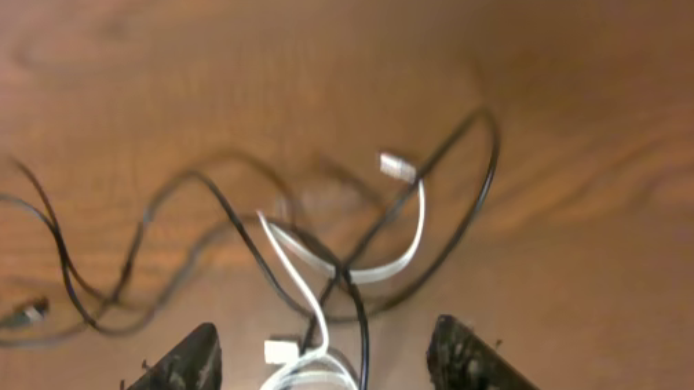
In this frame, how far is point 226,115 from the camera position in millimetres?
379

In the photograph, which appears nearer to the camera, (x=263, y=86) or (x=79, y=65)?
(x=263, y=86)

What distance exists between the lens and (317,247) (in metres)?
0.349

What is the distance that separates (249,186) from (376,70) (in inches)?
5.47

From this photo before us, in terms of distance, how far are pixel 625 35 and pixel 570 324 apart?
210 mm

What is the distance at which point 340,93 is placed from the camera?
0.365 meters

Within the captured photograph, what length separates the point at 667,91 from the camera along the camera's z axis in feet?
1.068

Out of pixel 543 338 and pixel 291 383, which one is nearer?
pixel 543 338

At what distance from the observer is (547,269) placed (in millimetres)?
320

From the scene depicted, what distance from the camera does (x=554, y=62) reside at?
34.1 cm

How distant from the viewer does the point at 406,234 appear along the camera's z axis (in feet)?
1.113

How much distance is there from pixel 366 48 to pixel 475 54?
0.278 ft

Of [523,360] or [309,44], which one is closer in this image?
[523,360]

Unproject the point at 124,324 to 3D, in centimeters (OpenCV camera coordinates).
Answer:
(-19.0, 11.1, 36.6)

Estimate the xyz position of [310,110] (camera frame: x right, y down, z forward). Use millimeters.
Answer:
(-31, -69, 367)

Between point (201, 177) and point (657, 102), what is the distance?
0.347m

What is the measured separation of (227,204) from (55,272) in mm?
177

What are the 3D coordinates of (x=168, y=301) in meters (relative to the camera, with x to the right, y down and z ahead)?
(-0.150, 0.089, 0.362)

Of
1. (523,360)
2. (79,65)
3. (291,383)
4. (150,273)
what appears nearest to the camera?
(523,360)

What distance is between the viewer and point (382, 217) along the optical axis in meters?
0.344

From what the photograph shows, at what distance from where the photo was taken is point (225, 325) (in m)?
0.351

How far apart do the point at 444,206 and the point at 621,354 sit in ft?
0.494

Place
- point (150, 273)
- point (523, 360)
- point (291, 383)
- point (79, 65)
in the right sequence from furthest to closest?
point (79, 65)
point (150, 273)
point (291, 383)
point (523, 360)
